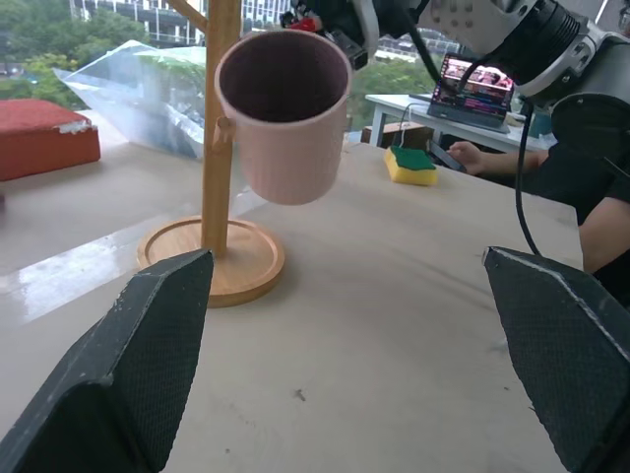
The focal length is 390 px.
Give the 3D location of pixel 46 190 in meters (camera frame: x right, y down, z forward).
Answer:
(-0.284, -0.047, 0.403)

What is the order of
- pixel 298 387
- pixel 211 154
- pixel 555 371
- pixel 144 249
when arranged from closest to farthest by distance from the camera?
pixel 555 371 < pixel 298 387 < pixel 211 154 < pixel 144 249

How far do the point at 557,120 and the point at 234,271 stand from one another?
28.6cm

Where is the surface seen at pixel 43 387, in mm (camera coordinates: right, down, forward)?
(-40, 22, 56)

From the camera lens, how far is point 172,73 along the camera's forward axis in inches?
19.43

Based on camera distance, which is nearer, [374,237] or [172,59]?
[374,237]

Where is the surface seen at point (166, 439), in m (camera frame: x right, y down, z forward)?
(-0.027, 0.037, 0.070)

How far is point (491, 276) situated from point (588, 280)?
0.084ft

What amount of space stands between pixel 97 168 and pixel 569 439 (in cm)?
52.8

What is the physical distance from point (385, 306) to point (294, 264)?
8.9 cm

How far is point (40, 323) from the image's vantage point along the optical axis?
0.244m

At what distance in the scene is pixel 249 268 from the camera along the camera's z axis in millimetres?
322

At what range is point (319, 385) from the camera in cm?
23.9

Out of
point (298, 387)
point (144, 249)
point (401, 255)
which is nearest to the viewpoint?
point (298, 387)

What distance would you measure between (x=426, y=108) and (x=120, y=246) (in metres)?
1.317

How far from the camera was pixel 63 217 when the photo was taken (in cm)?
35.9

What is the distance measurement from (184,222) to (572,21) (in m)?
0.349

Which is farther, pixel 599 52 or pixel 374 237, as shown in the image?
pixel 374 237

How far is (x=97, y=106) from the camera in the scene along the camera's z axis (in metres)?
0.508

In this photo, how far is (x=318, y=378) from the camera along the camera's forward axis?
244 millimetres

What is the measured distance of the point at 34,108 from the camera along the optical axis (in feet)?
1.536

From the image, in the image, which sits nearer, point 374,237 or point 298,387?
point 298,387

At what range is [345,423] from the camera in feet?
0.719
